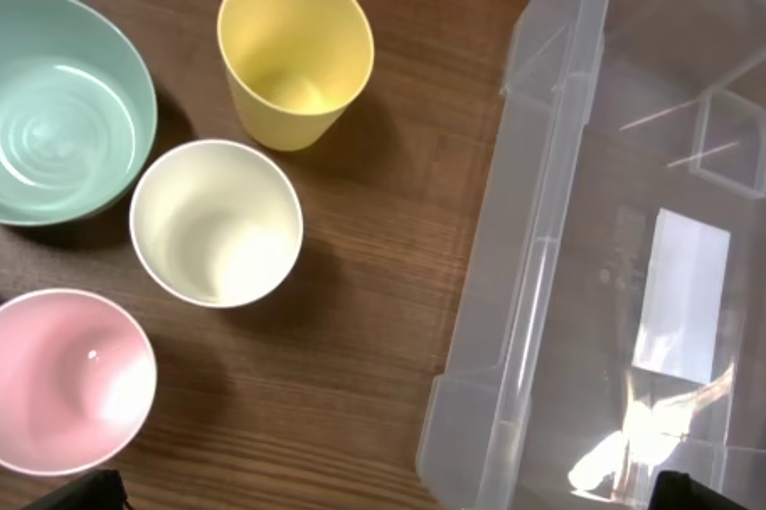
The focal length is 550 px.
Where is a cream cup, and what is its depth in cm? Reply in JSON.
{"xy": [216, 219], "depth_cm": 32.6}
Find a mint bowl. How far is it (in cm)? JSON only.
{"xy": [19, 110], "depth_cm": 30.5}
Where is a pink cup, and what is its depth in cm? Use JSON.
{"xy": [58, 379], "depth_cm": 29.5}
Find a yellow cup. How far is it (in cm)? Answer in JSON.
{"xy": [292, 68], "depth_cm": 34.1}
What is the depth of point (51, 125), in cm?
30.9
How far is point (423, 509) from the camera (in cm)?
35.0
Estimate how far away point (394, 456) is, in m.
0.348
